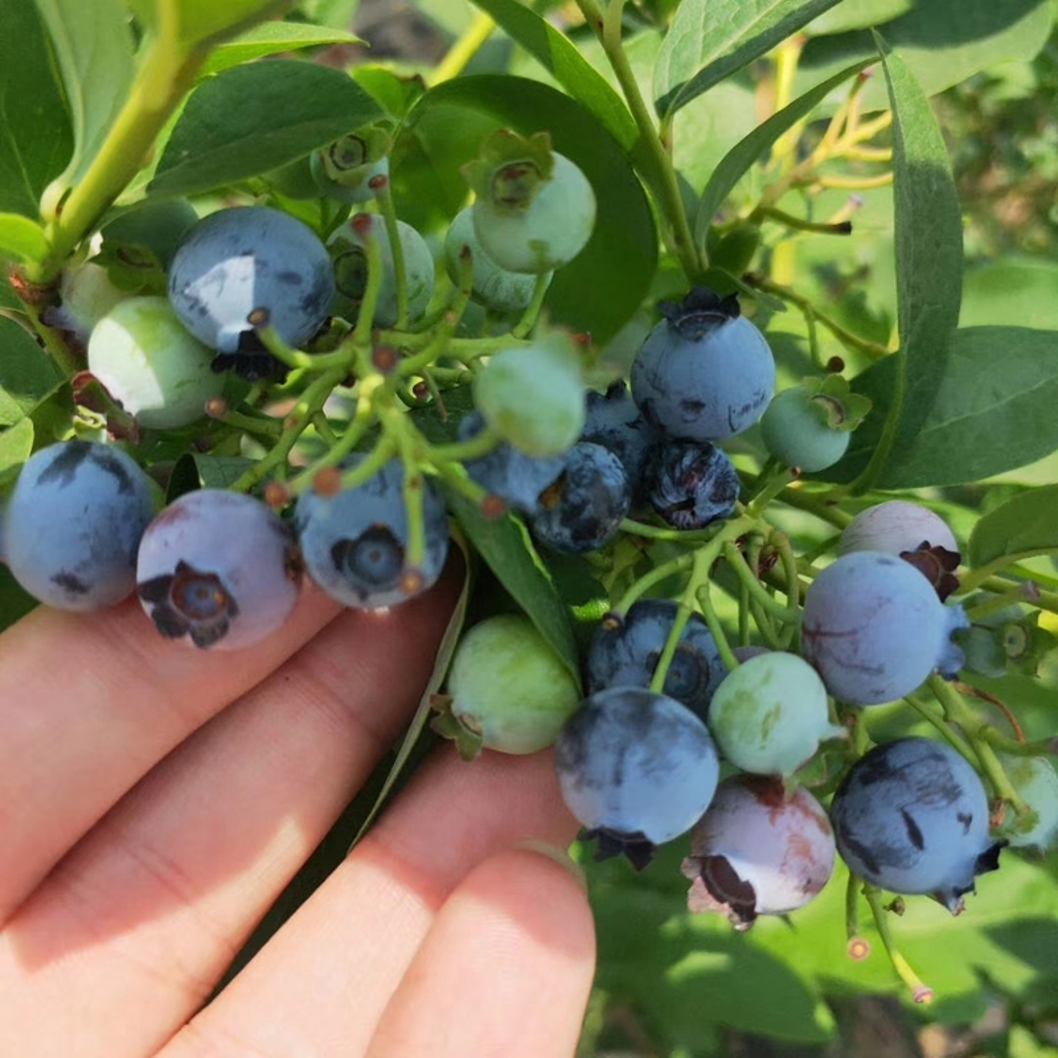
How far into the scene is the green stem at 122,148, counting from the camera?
The green stem at 122,148 sits about 15.2 centimetres away.
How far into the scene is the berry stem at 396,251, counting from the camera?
The berry stem at 396,251 sits about 15.9 centimetres away.
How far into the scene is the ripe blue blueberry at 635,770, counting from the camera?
The ripe blue blueberry at 635,770 sits about 15.5 centimetres away.
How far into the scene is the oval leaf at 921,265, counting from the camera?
The oval leaf at 921,265 sits about 17.9 centimetres away.
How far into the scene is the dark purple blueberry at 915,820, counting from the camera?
The dark purple blueberry at 915,820 sits about 16.4 centimetres away.
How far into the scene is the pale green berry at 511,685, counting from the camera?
The pale green berry at 511,685 sits about 16.4 centimetres away.
